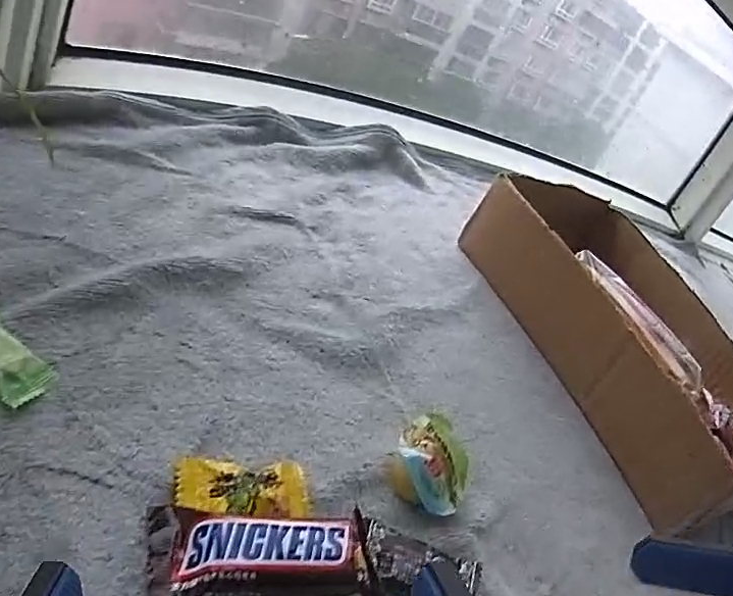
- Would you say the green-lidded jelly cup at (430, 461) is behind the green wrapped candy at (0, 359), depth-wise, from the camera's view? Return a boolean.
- true
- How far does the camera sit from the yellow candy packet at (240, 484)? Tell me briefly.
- 20.1 cm from the camera.
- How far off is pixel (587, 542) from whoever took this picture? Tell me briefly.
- 27.5 cm.
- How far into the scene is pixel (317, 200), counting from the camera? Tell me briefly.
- 39.4 cm.
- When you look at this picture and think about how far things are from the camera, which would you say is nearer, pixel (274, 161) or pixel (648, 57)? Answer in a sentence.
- I'd say pixel (274, 161).
